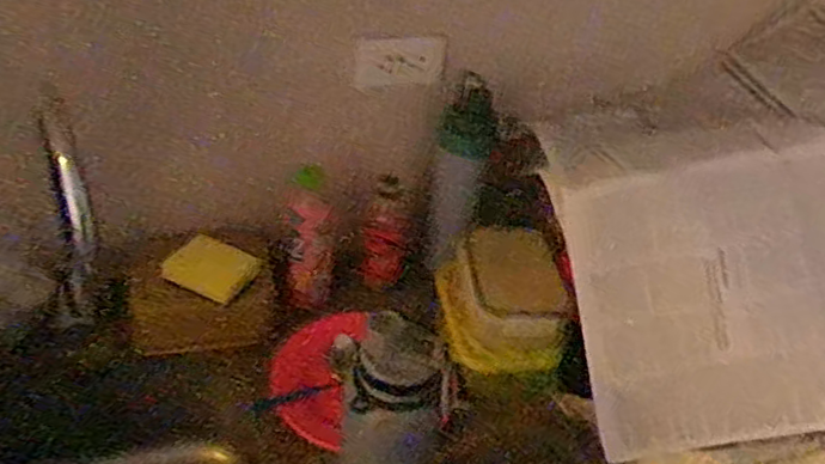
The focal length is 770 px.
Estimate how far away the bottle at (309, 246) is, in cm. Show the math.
Endpoints: (312, 165), (310, 309)
True size ~ 18.7 cm
Size in pixels = sqrt((312 - 310)**2 + (309 - 165)**2) = 144 px
Depth = focal length * true size / size in pixels = 770 * 18.7 / 144 = 100.0 cm
